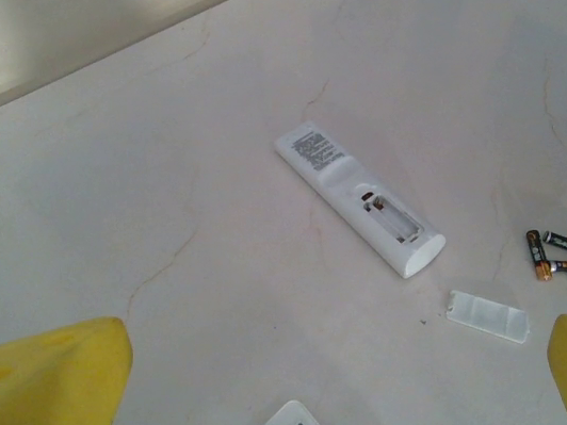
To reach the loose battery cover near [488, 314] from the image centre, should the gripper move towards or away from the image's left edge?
away from
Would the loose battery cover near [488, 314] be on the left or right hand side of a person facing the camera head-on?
left
